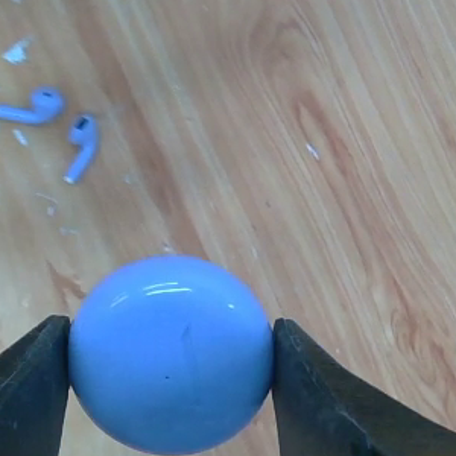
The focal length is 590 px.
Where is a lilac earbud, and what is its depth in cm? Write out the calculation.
Position in the image: (85, 137)
Opposite edges: (79, 179), (86, 114)
Apparent size = sqrt((86 - 79)^2 + (179 - 114)^2) = 65 px
Real size ≈ 3.1 cm
Depth = focal length * real size / apparent size = 590 * 3.1 / 65 = 28.1 cm
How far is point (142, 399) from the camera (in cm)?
13.1
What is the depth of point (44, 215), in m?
0.28
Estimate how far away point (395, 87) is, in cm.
34.2
